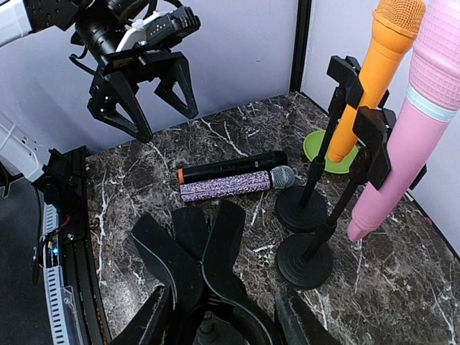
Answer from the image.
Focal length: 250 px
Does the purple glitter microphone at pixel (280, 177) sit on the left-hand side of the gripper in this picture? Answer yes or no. No.
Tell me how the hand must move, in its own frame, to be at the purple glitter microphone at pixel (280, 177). 11.4cm to the right / 13.3cm down / 37.6cm forward.
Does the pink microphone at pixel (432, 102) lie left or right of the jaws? Right.
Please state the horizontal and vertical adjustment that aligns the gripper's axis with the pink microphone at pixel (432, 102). 11.5cm to the right / 8.0cm up.
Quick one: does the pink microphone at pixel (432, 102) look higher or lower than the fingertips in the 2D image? Higher.
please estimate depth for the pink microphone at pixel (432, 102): About 9.8cm.
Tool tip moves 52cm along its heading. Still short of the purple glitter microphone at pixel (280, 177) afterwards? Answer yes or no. No.
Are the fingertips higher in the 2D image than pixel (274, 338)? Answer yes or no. Yes.
